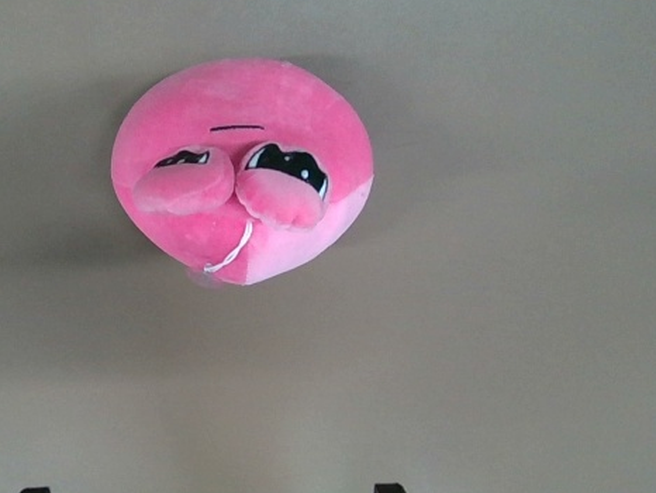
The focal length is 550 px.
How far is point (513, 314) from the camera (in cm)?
53.2
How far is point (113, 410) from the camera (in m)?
0.60
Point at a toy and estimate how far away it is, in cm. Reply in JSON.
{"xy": [241, 157], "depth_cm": 33.4}
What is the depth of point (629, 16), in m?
0.41
